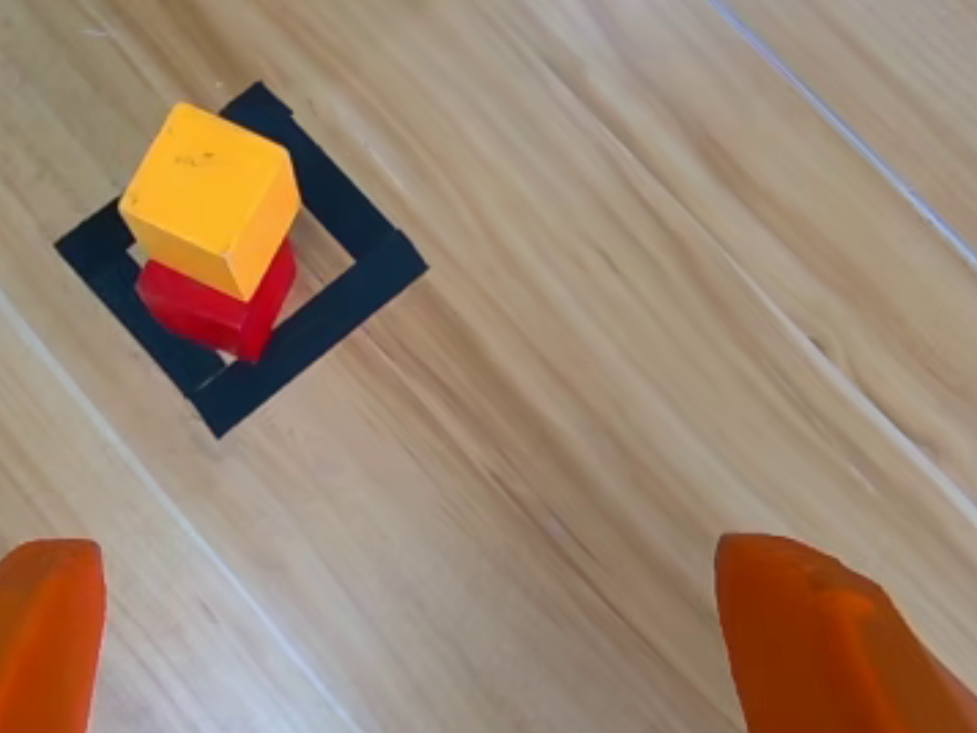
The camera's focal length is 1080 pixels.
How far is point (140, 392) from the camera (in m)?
0.402
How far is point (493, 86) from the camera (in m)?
0.413
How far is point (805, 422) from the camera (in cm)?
38.8
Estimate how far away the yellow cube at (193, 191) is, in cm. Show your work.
Actual span ≈ 5.1 cm
Endpoints: (141, 165), (285, 237)
Apparent span = sqrt((285 - 141)^2 + (237 - 165)^2) = 161 px
Distance from the camera = focal length * actual span / apparent span = 1080 * 5.1 / 161 = 34.2 cm
